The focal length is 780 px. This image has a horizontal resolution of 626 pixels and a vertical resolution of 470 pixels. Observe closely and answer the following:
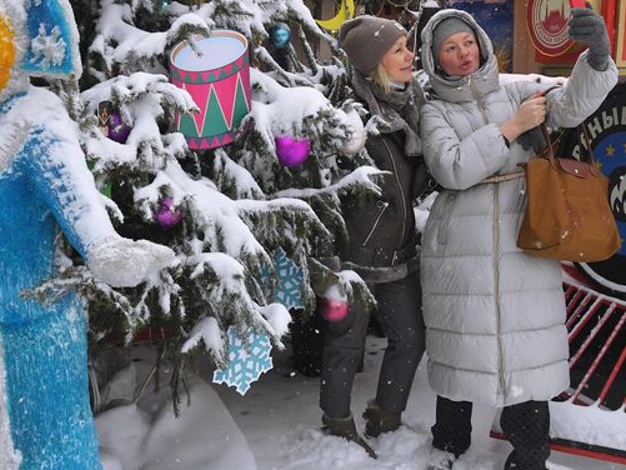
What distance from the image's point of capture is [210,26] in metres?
2.71

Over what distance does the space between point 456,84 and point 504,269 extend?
0.75 metres

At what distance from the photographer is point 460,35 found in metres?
3.05

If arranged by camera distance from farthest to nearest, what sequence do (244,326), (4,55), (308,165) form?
(308,165) > (244,326) > (4,55)

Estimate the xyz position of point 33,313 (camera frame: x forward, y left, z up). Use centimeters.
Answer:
(205, 75, -21)

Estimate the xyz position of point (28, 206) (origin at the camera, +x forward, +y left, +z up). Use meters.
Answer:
(2.04, 0.76, 0.08)

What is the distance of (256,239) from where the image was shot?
8.96ft

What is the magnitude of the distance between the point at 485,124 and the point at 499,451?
1441 mm

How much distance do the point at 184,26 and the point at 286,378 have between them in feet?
7.74

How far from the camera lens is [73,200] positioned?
6.40ft

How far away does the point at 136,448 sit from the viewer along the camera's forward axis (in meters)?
3.18

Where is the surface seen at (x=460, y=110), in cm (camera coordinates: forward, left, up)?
(313, -59, 50)

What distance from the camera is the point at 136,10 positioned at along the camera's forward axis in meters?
2.79

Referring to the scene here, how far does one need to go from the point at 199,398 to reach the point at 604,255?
1807 mm

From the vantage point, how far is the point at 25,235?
80.7 inches

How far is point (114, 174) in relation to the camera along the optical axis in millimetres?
2364

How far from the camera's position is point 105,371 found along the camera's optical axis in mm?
3417

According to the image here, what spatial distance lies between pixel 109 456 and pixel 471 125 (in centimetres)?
194

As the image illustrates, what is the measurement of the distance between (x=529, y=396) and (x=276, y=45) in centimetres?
169

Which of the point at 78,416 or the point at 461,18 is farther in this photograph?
the point at 461,18

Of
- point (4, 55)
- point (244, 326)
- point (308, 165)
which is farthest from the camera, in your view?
point (308, 165)

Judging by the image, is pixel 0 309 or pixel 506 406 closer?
pixel 0 309

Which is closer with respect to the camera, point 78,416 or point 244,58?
point 78,416
